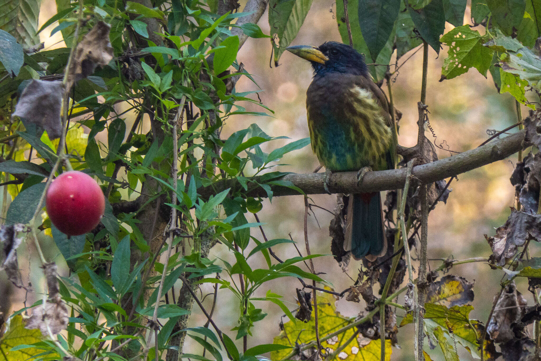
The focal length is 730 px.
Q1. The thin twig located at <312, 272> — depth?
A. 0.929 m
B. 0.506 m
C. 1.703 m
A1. A.

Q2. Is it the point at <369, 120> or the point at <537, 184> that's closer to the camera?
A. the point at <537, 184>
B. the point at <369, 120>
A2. A.

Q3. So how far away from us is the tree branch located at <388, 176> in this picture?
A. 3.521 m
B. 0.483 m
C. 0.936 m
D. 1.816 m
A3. C.

